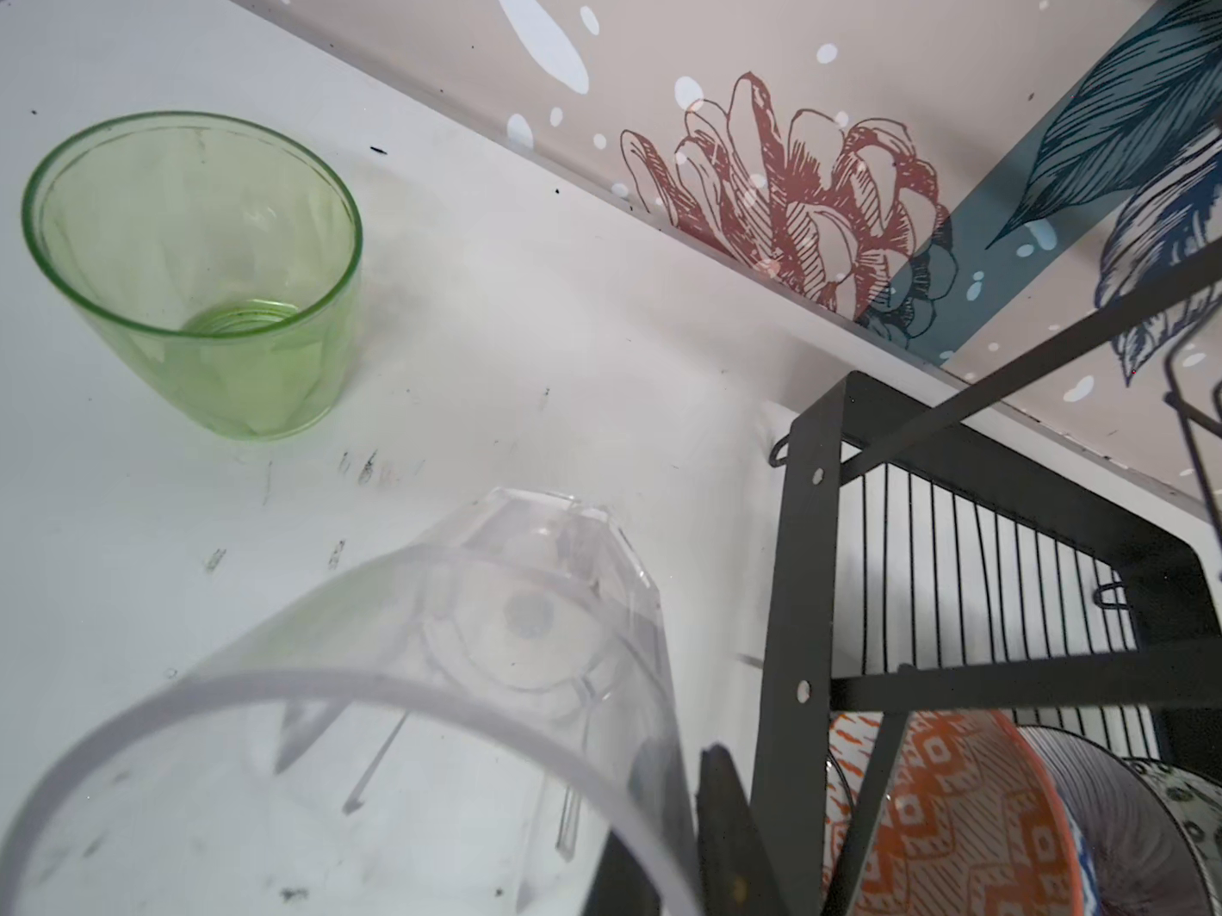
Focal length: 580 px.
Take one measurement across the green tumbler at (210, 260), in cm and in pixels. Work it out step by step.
Physical span ≈ 8.6 cm
Opposite edges: (117, 354), (315, 156)
Span in the image = √((315 - 117)² + (354 - 156)²) = 280 px
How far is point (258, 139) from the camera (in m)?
0.200
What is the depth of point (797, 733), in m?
0.227
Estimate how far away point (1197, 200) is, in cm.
36.1
